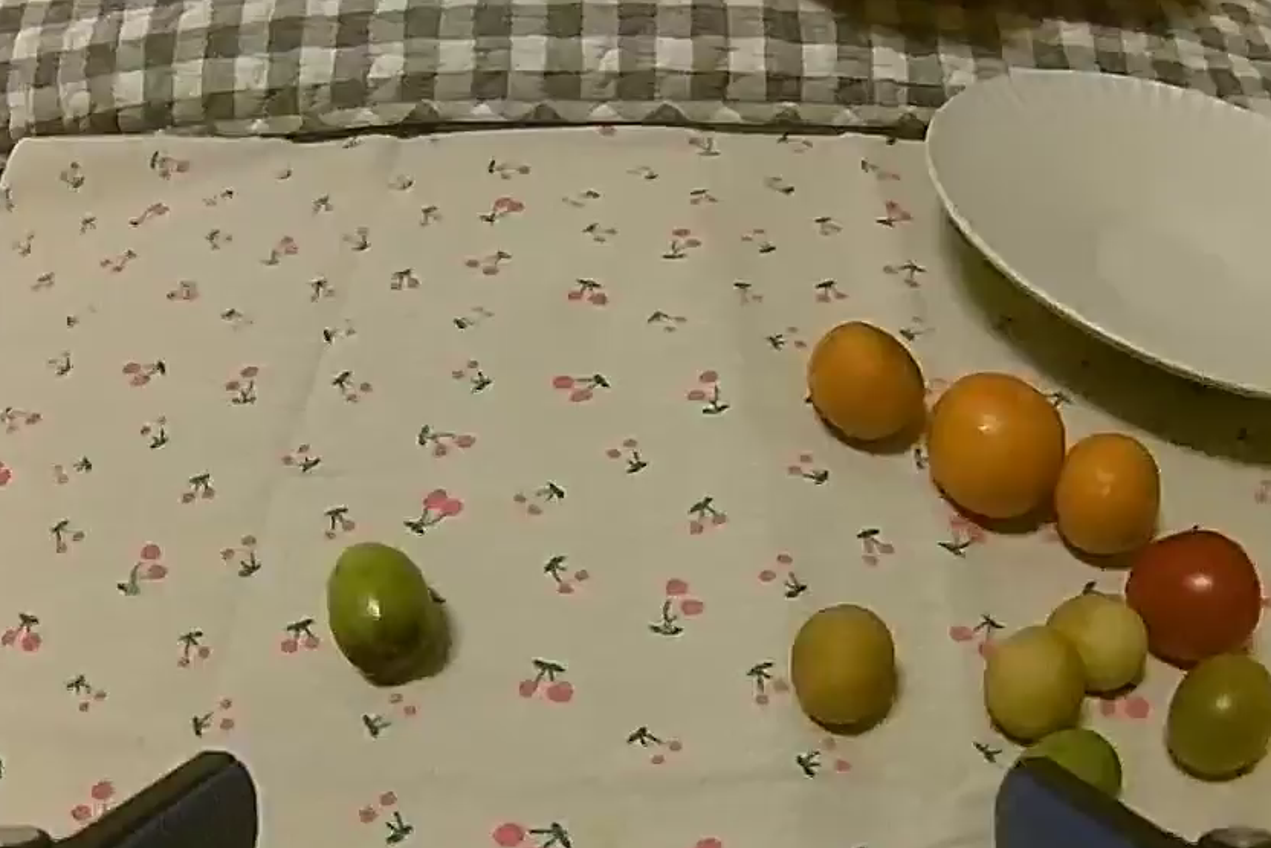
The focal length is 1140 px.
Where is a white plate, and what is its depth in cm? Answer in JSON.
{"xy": [1180, 226], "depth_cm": 42.4}
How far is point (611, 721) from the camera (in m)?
0.279
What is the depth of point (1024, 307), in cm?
38.8
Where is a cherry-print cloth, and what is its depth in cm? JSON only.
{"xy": [196, 372], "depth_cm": 36.9}
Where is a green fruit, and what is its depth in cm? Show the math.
Position in the image: (382, 613)
Opposite edges: (335, 566), (424, 654)
Span in the image = sqrt((424 - 335)^2 + (654 - 566)^2) = 125 px
Real span: about 3.2 cm
Distance = focal length * real span / span in the image = 1140 * 3.2 / 125 = 29.2 cm
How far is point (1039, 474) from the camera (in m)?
0.309
